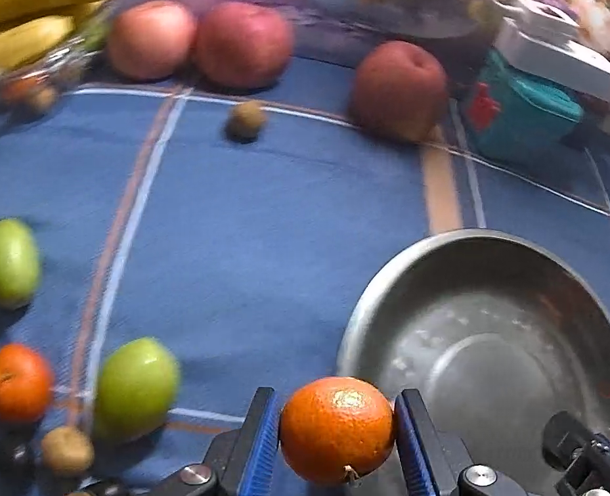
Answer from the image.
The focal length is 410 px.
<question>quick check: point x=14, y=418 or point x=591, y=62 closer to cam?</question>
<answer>point x=14, y=418</answer>
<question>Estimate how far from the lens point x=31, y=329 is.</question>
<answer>approx. 18.6 cm</answer>
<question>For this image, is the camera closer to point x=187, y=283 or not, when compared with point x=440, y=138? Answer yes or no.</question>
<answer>yes</answer>
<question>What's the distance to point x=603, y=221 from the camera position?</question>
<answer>approx. 33.3 cm</answer>
